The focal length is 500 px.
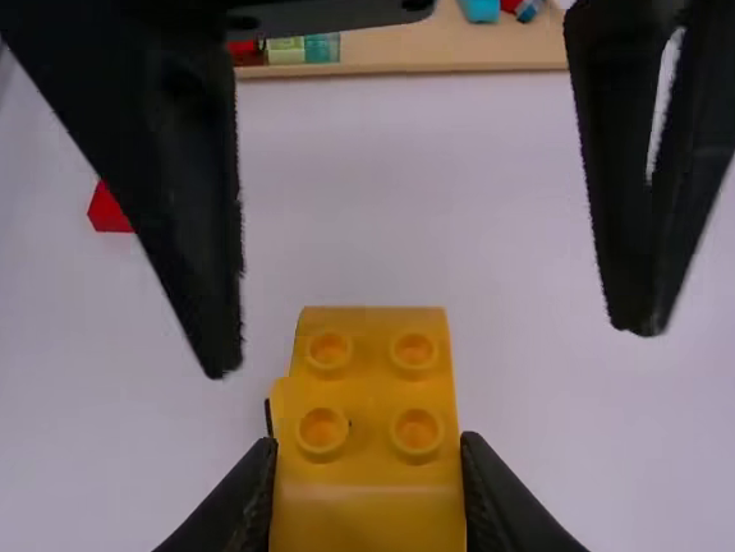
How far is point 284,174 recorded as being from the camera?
0.388 meters

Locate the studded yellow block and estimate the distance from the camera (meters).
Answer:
(366, 524), 0.077 meters

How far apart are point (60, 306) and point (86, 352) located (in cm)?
3.9

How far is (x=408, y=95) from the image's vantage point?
1.492 feet

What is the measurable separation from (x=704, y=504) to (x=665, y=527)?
31 mm

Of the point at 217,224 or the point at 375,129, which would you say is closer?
the point at 217,224

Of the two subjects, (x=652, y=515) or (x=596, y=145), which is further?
(x=652, y=515)

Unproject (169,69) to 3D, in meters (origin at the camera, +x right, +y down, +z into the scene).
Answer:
(-0.031, -0.033, 0.079)

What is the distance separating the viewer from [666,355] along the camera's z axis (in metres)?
0.334

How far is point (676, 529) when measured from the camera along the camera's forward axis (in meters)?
0.274

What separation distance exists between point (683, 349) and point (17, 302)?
0.436 metres

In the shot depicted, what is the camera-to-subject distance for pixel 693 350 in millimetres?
338

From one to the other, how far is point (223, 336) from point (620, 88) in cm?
9.6

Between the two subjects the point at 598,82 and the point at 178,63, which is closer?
the point at 178,63

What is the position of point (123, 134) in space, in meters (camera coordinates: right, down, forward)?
(-0.034, -0.020, 0.070)

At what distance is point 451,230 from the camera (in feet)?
1.226

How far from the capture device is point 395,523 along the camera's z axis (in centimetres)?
7.7

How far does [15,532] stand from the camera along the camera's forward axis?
0.801 feet
